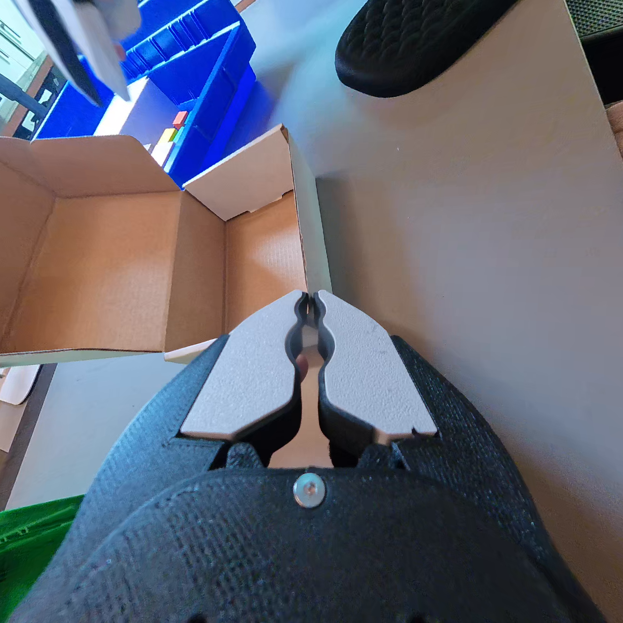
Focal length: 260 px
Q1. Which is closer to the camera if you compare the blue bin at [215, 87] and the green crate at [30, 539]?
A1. The green crate

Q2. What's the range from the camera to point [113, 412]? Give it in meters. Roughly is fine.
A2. 0.27 m

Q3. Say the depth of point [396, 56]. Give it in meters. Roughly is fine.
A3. 0.21 m

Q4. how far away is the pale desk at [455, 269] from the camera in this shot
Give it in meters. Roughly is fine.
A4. 0.16 m

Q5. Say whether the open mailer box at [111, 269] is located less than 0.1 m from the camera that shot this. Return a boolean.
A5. False

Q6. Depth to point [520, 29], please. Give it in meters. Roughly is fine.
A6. 0.19 m

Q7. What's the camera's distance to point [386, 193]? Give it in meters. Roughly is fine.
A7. 0.20 m

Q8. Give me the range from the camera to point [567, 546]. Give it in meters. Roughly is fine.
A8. 0.11 m

